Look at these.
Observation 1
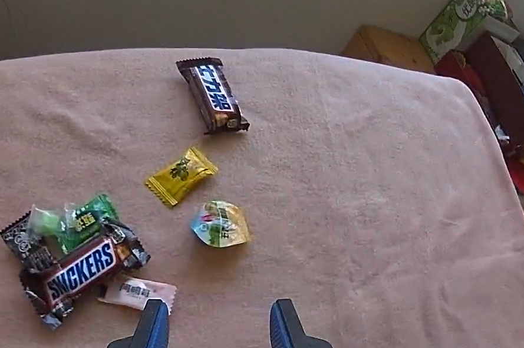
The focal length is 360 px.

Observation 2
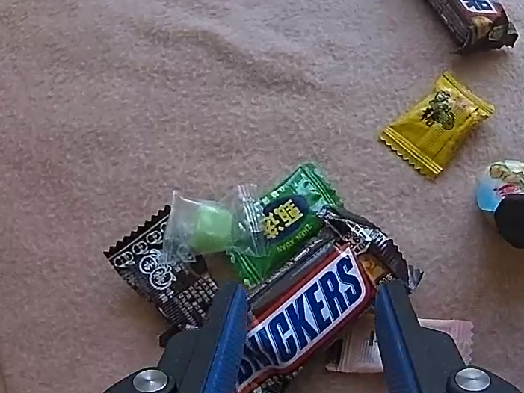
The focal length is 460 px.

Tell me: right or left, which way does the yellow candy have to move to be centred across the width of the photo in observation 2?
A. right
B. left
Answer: B
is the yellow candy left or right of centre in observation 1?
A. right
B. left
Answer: B
